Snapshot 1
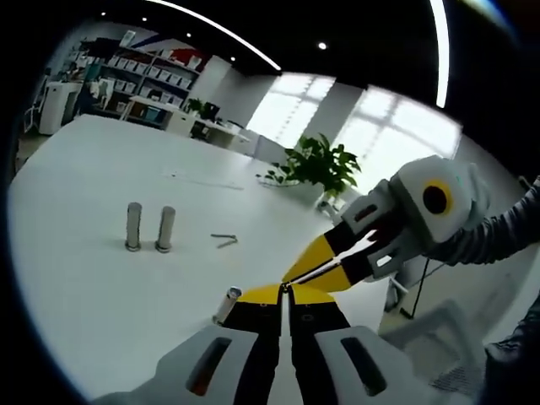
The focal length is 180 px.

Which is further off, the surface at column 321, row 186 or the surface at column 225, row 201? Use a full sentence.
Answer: Of the pair the surface at column 321, row 186 and the surface at column 225, row 201, the one farther out is the surface at column 321, row 186.
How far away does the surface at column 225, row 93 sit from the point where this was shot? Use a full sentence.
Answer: By my estimate, the surface at column 225, row 93 is 14.8 ft from the camera.
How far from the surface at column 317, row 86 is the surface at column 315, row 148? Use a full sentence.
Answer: Between the surface at column 315, row 148 and the surface at column 317, row 86, the distance is 10.4 ft.
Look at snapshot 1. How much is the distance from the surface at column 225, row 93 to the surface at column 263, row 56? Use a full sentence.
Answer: The straight-line distance between the surface at column 225, row 93 and the surface at column 263, row 56 is 6.4 ft.
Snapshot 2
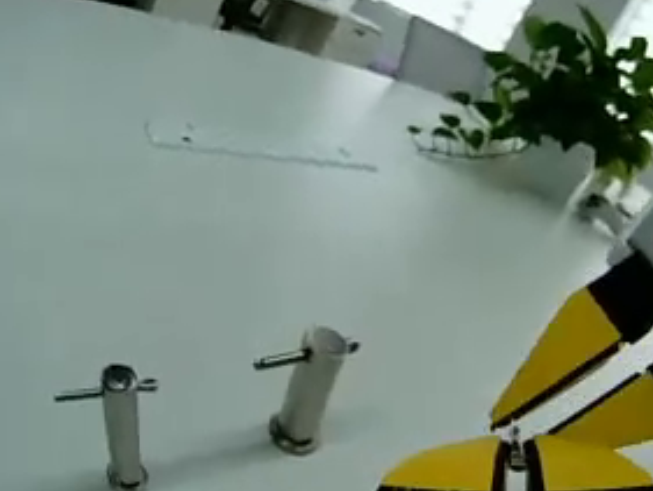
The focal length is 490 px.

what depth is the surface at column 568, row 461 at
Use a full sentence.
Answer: From the lens, the surface at column 568, row 461 is about 0.3 ft away.
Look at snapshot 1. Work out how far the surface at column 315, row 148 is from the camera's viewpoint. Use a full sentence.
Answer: The distance from the camera to the surface at column 315, row 148 is 2.9 ft.
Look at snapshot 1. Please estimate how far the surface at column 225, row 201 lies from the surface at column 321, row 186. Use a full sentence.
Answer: The direct distance between the surface at column 225, row 201 and the surface at column 321, row 186 works out to 1.8 ft.
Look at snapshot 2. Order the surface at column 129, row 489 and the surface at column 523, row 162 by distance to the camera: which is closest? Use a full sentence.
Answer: Weighing the surface at column 129, row 489 against the surface at column 523, row 162 for camera distance, the nearer is the surface at column 129, row 489.
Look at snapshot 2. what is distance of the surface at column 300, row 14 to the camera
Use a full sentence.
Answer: Looking through the camera, the surface at column 300, row 14 is about 11.3 ft away.
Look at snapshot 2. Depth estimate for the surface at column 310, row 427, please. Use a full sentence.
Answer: The z-distance from the camera to the surface at column 310, row 427 is 0.7 ft.
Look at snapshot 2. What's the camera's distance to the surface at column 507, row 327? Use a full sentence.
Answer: In camera coordinates, the surface at column 507, row 327 has a depth of 1.3 ft.
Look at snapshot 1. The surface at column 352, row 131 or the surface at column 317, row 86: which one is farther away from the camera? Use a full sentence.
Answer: Of the surface at column 352, row 131 and the surface at column 317, row 86, the more distant from the viewpoint is the surface at column 317, row 86.
